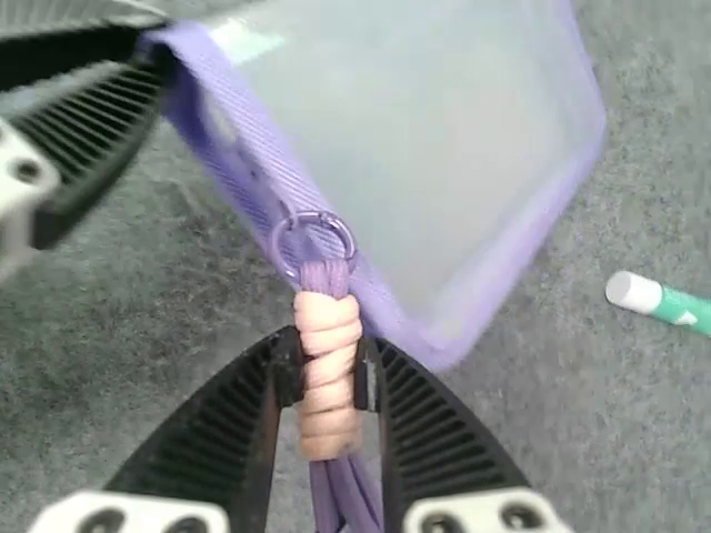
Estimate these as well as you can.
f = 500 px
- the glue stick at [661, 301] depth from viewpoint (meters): 0.283
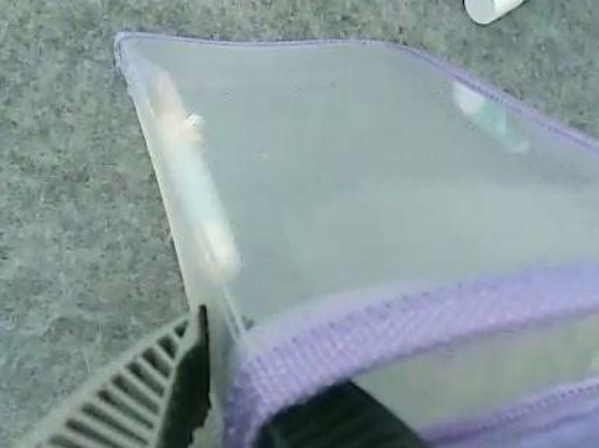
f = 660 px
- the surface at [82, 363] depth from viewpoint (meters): 0.258
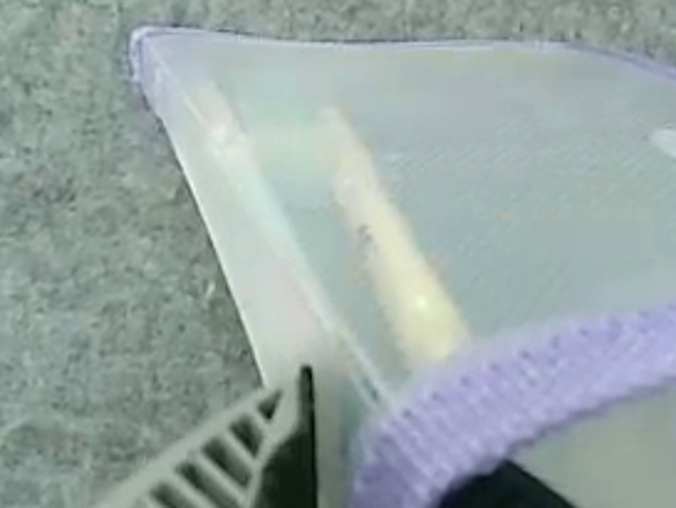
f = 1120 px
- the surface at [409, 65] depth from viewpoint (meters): 0.284
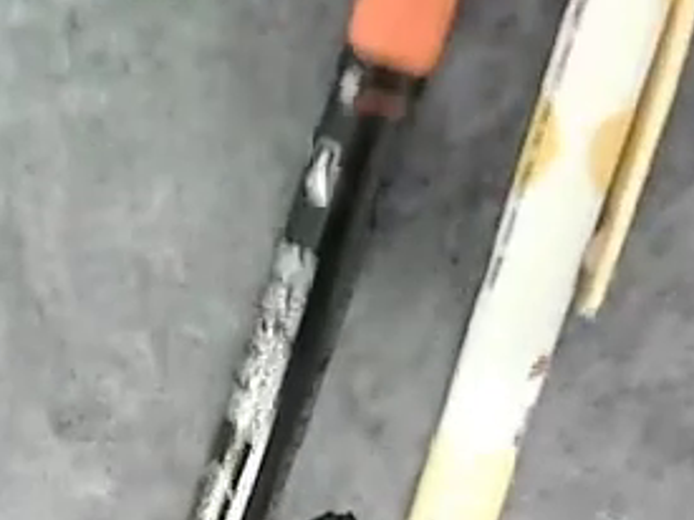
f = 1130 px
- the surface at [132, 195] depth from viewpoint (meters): 0.142
